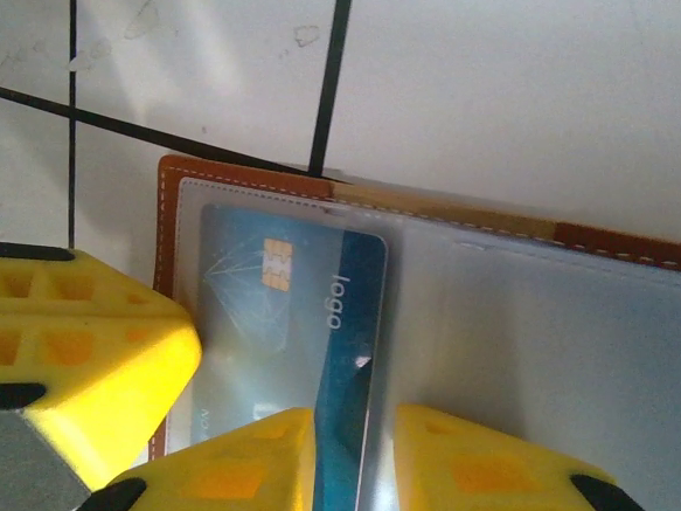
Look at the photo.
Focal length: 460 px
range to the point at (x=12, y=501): 4 in
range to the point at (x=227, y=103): 4 in
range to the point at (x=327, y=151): 4 in
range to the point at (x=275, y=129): 4 in
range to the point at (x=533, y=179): 3 in
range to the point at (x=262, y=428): 3 in
